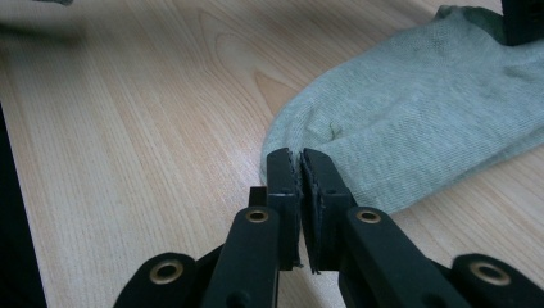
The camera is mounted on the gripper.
[request] I'd like the distance from the camera to pixel (238, 64). (in cm)
[reply] ~16.5cm
[request] Give me the depth of pixel (397, 114). (in cm)
[reply] ~12.0cm
[request] how far apart the sock at (411, 116) and pixel (397, 114)
(in cm)
[reply] ~0.6cm
[request] Who's closer to the camera, pixel (459, 128) or pixel (498, 40)?
[reply] pixel (459, 128)
[request] camera to pixel (94, 96) longer than camera to the sock at (411, 116)?
[reply] yep
[request] How far back from the lens is pixel (394, 205)? (in cm)
[reply] ~9.8cm
[request] Estimate the true distance between pixel (341, 121) and pixel (498, 40). (in cm)
[reply] ~11.0cm
[request] What's the depth to pixel (341, 121)? (in cm)
[reply] ~13.0cm
